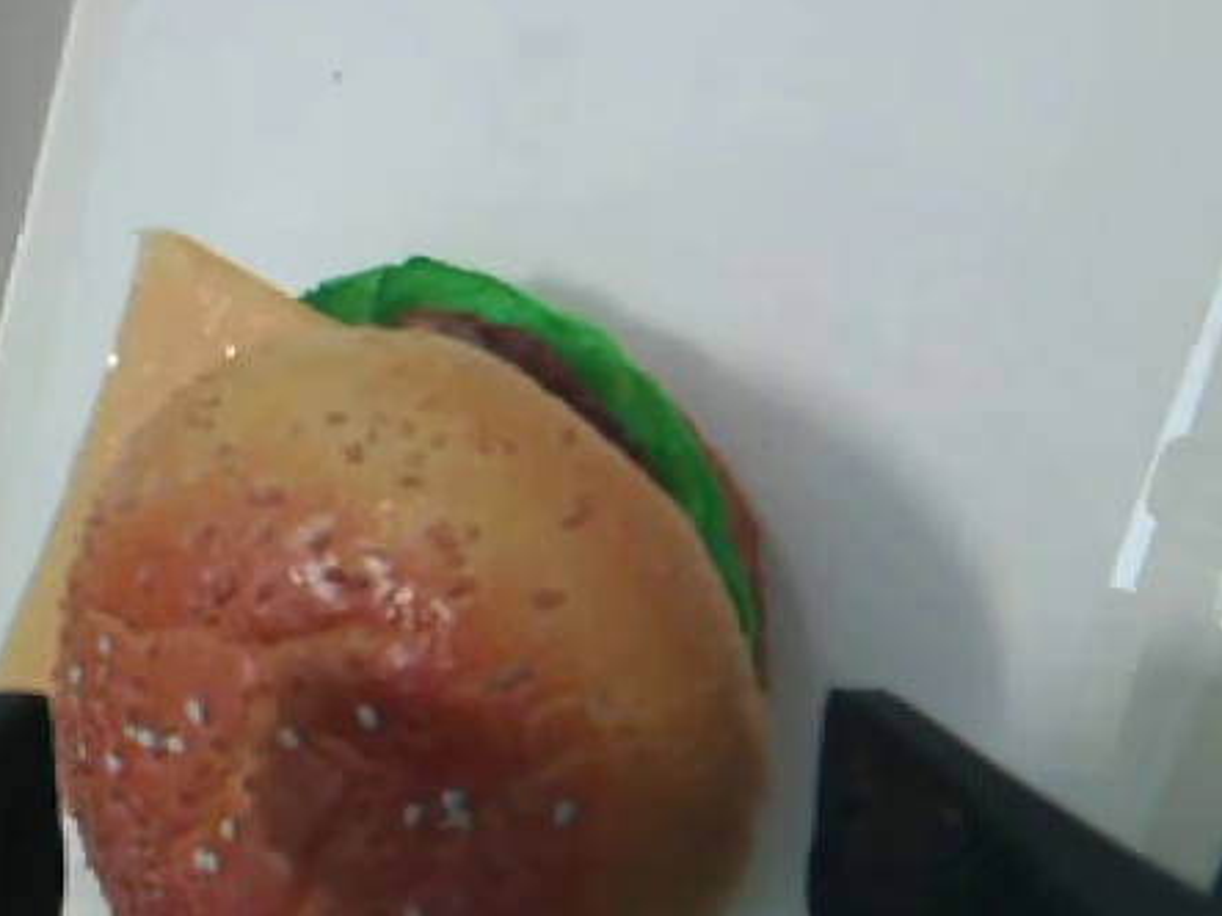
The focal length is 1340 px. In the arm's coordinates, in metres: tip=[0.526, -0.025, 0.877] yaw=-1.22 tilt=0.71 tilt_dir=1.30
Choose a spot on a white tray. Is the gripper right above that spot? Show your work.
White tray: pixel (922, 169)
Spot straight below the gripper: (474, 765)
Gap right in the picture ≈ 0.020 m
Gap up in the picture ≈ 0.072 m
Picture right, in the arm's axes = (cos(yaw), sin(yaw)) = (cos(-1.22), sin(-1.22)) = (0.344, -0.939)
Picture up, in the arm's axes = (-sin(yaw), cos(yaw)) = (0.939, 0.344)
Move = gap right × picture right + gap up × picture up = 0.020 × (0.344, -0.939) + 0.072 × (0.939, 0.344) = (0.074, 0.006) m
Goal = tip + move = (0.526, -0.025) + (0.074, 0.006) = (0.600, -0.019) m
Distance to move = √(0.074² + 0.006²) = 0.074 m
Lined up (within 0.02 m)? 0.074 ≥ 0.02, so no
